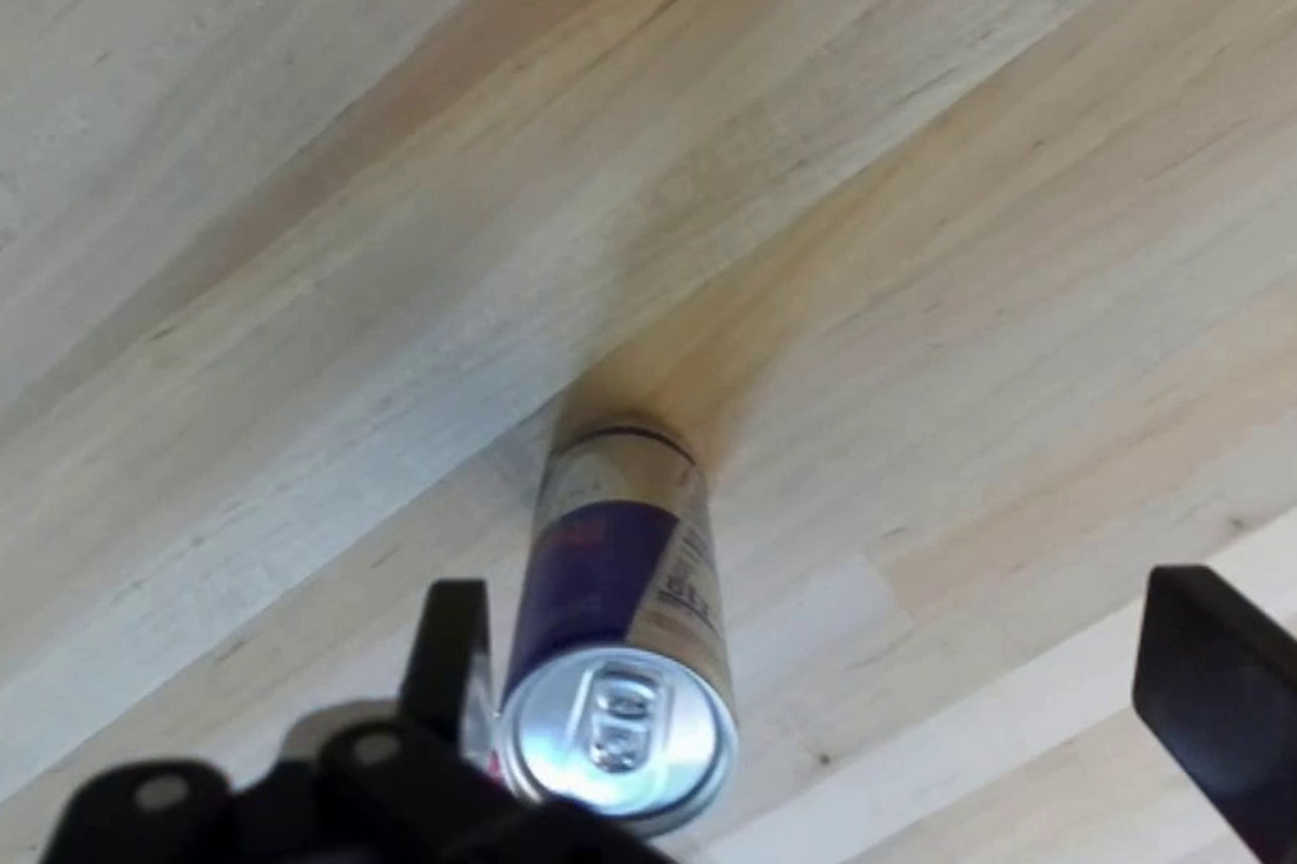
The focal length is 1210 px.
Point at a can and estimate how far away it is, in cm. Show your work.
Position in the image: (613, 610)
Opposite edges: (515, 627), (723, 622)
Span in the image = √((723 - 515)² + (627 - 622)²) = 208 px
Real span ≈ 4.8 cm
Depth = focal length · real span / span in the image = 1210 · 4.8 / 208 = 27.9 cm
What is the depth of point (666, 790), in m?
0.267
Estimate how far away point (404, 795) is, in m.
0.105
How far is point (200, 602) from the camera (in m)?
0.408
